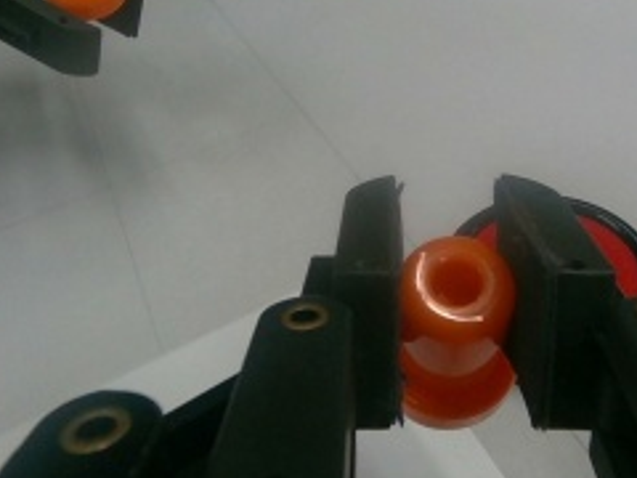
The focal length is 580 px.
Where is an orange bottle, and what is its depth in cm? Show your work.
Position in the image: (457, 288)
Endpoints: (457, 237), (457, 426)
Size in the image = 426 − 237 = 189 px
Actual size ≈ 3.0 cm
Depth = focal length × actual size ÷ size in the image = 580 × 3.0 ÷ 189 = 9.2 cm
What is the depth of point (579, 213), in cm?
19.6
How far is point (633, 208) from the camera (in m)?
0.212
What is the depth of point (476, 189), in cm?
22.8
